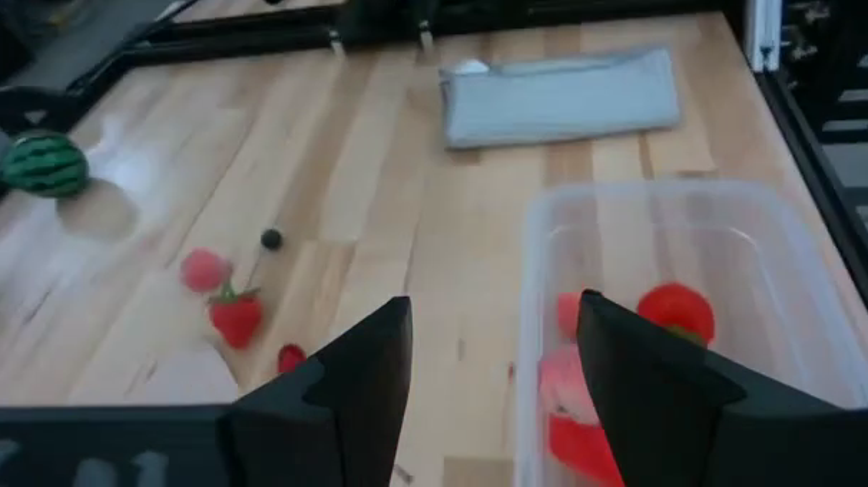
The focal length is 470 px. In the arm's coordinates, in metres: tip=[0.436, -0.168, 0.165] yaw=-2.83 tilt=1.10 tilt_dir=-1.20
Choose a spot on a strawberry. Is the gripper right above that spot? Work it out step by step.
Strawberry: pixel (237, 315)
Going straight down, the gripper lands: below the image
Gap right in the image ≈ -0.168 m
Gap up in the image ≈ 0.106 m
Image right, in the arm's axes = (cos(yaw), sin(yaw)) = (cos(-2.83), sin(-2.83)) = (-0.952, -0.307)
Image up, in the arm's axes = (-sin(yaw), cos(yaw)) = (0.307, -0.952)
Move = gap right × image right + gap up × image up = -0.168 × (-0.952, -0.307) + 0.106 × (0.307, -0.952) = (0.192, -0.049) m
New position = tip + move = (0.436, -0.168) + (0.192, -0.049) = (0.628, -0.217) m
Length of the move = √(0.192² + (-0.049)²) = 0.198 m
Lined up (within 0.02 m)? 0.198 ≥ 0.02, so no
